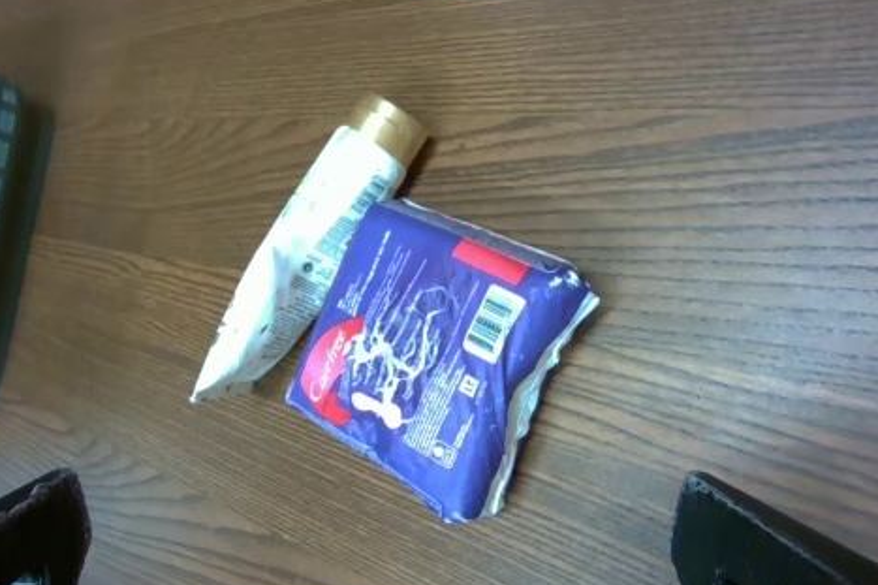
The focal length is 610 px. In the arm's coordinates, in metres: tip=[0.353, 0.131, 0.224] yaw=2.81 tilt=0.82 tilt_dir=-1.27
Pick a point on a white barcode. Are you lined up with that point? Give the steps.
White barcode: at (501, 309)
Spot straight below the gripper: (638, 440)
Error right in the image ≈ -0.046 m
Error up in the image ≈ 0.059 m
Image right, in the arm's axes = (cos(yaw), sin(yaw)) = (cos(2.81), sin(2.81)) = (-0.946, 0.326)
Image up, in the arm's axes = (-sin(yaw), cos(yaw)) = (-0.326, -0.946)
Move = error right * image right + error up * image up = -0.046 * (-0.946, 0.326) + 0.059 * (-0.326, -0.946) = (0.024, -0.071) m
Goal = tip + move = (0.353, 0.131) + (0.024, -0.071) = (0.377, 0.060) m
Distance to move = sqrt(0.024^2 + (-0.071)^2) = 0.075 m
Lined up (within 0.02 m)? 0.075 >= 0.02, so no
